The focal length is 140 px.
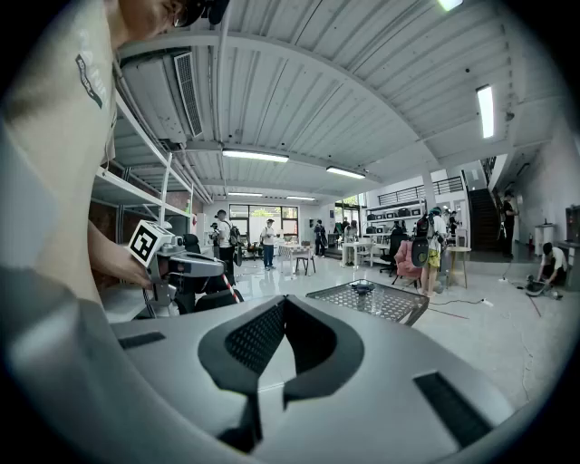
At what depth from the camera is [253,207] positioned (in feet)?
16.59

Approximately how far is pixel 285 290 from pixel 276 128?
2.90m

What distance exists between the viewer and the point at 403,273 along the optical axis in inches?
80.82

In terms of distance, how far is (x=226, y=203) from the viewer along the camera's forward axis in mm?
4919

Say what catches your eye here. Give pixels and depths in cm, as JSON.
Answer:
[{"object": "table", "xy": [399, 314], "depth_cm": 53.9}, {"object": "cup", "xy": [376, 298], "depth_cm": 58.0}]

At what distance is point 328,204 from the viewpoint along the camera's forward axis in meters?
5.25

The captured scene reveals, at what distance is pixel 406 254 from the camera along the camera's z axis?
7.694ft

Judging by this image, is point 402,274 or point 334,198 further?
point 334,198

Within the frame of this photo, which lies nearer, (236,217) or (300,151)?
(300,151)

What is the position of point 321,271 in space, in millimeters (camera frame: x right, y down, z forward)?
(839, 1148, 3648)

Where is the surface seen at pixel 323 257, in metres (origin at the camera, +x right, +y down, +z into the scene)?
(1.300, 1.129, 5.393)

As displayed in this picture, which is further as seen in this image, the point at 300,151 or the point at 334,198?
the point at 334,198

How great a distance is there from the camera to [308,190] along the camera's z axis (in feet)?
15.50

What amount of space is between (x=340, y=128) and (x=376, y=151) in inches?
46.39

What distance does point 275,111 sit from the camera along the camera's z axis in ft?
5.20

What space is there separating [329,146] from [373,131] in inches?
35.03

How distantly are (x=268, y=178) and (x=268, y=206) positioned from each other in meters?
1.31

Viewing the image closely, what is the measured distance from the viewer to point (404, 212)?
299.5cm
